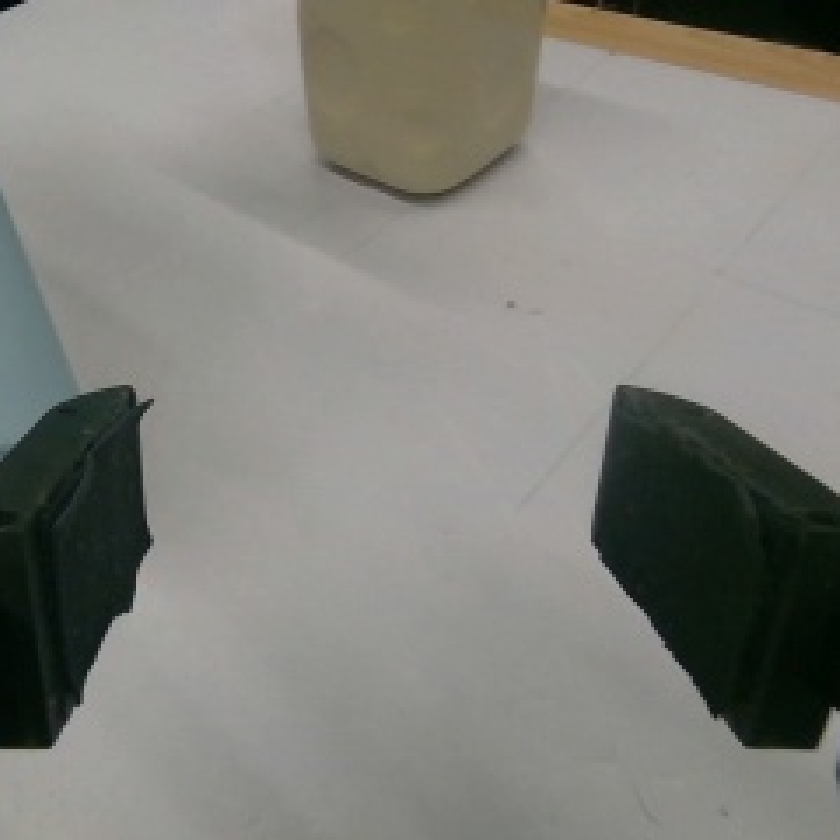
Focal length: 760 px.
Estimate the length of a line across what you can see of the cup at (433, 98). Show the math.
Real size: about 9.3 cm
Opposite edges: (306, 98), (530, 98)
Apparent size = 530 - 306 = 224 px
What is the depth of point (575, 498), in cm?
21.7
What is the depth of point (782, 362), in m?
0.243
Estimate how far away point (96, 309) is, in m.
0.296
